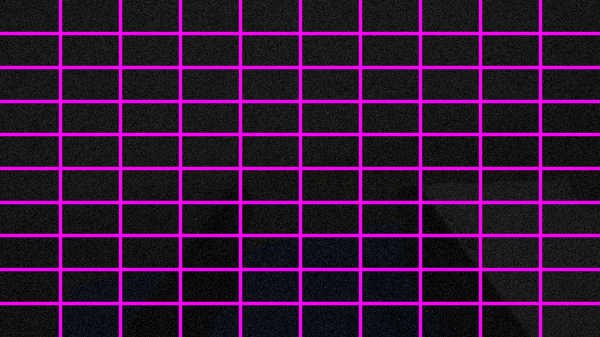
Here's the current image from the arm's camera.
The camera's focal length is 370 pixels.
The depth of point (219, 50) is 442 millimeters.
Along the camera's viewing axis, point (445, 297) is 72 millimeters out.
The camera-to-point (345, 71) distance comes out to 526 millimeters.
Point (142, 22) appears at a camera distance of 397 millimeters.
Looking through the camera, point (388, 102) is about 587 millimeters away.
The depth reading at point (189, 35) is 421 millimeters.
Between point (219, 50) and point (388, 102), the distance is 279 millimeters.
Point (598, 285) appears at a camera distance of 184 millimeters.
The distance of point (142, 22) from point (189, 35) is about 48 millimeters.
